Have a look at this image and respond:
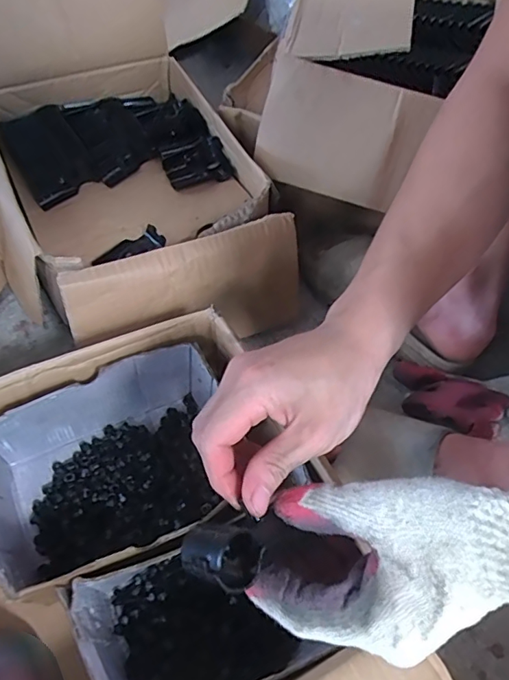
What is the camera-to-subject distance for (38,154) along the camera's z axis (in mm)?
625

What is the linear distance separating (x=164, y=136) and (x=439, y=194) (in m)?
0.451

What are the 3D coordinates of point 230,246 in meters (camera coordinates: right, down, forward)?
(-0.025, -0.100, 0.534)

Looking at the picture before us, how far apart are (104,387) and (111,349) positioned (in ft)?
0.117

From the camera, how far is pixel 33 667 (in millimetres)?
366

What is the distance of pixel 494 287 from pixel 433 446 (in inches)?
7.26

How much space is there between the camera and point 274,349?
313mm

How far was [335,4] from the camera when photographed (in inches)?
24.37

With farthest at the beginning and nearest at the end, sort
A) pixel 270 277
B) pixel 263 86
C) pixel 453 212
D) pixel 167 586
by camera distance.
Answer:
pixel 263 86, pixel 270 277, pixel 167 586, pixel 453 212

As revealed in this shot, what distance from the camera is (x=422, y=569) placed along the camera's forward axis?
244 mm

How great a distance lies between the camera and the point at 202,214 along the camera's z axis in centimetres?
61.9

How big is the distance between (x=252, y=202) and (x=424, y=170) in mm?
240

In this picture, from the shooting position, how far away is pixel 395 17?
57.7 centimetres

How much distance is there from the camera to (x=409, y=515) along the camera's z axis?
25.5cm

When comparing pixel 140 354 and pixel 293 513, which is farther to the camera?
pixel 140 354

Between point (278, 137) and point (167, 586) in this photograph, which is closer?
point (167, 586)

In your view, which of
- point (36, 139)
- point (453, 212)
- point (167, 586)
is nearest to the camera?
point (453, 212)

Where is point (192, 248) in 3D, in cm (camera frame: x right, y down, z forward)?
(-6.4, -9.4, 52.0)

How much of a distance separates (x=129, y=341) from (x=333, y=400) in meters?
0.227

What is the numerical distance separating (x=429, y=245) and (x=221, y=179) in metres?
0.403

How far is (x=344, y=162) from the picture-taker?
598 mm

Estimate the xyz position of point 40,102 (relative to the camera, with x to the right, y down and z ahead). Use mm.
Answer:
(-297, -329, 694)

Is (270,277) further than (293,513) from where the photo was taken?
Yes
